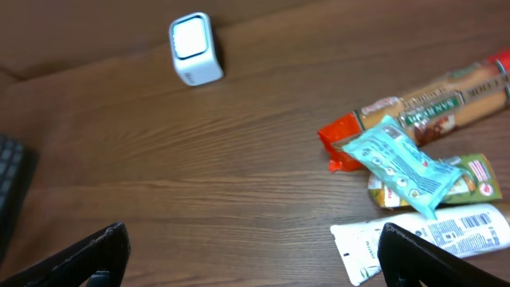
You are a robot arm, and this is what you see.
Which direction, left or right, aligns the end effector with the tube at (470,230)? right
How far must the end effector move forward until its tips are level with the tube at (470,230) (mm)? 148 mm
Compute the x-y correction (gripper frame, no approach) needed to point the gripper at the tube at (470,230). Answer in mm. right: 241 mm; down: 136 mm
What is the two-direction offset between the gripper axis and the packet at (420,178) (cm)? right: 19.8 cm; down: 9.5 cm
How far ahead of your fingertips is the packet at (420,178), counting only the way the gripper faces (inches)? 7.4 in
